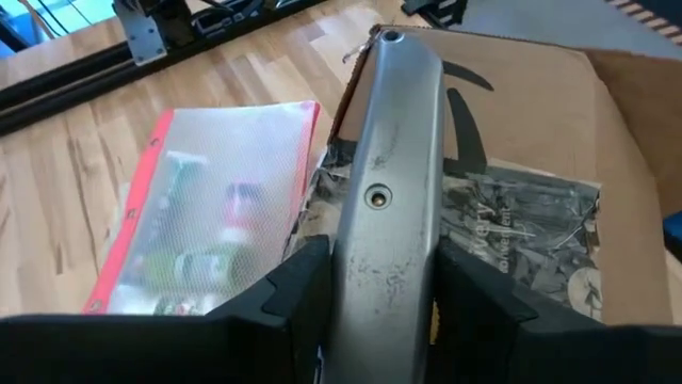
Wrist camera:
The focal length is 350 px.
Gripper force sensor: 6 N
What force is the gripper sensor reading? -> The gripper force sensor reads 6 N.
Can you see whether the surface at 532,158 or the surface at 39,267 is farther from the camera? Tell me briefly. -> The surface at 39,267 is the more distant one.
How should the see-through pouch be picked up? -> Grip it gently by its edge and lift slowly so the items inside don't get squeezed.
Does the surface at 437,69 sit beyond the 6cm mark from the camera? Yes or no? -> yes
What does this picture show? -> A black gripper holds a scuffed grey metal object above an open cardboard box, beside a see-through pouch with pinkish-red edges on a wooden surface.
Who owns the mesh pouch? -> Can't tell from the photo.
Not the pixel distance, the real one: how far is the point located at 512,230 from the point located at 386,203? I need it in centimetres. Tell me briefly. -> Somewhere around 5.4cm.
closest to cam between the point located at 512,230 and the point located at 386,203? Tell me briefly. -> the point located at 386,203
